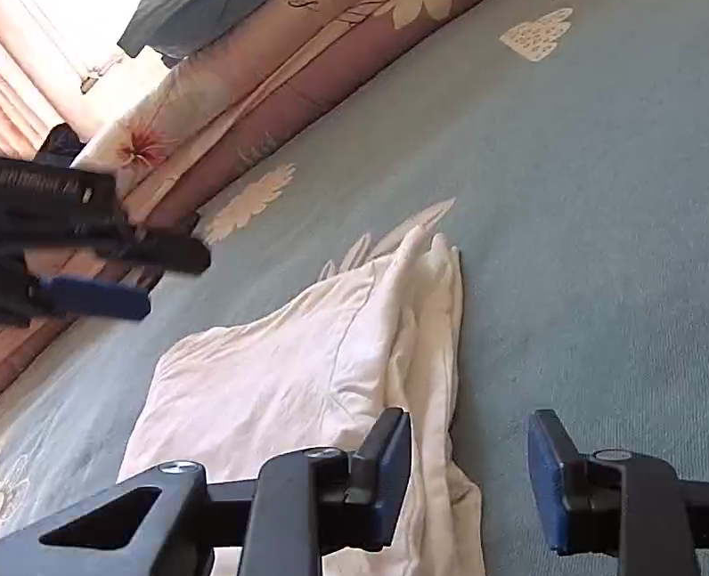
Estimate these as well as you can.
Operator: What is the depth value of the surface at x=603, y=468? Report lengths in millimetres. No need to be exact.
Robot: about 89 millimeters
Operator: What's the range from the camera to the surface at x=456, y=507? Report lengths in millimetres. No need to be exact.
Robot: about 205 millimeters
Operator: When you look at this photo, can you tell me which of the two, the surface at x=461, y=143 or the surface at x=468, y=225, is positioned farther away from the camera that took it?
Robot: the surface at x=461, y=143
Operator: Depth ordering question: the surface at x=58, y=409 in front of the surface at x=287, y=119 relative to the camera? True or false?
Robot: true
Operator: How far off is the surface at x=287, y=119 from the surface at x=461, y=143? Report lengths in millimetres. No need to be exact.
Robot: about 511 millimeters
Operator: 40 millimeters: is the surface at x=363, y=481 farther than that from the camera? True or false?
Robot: true
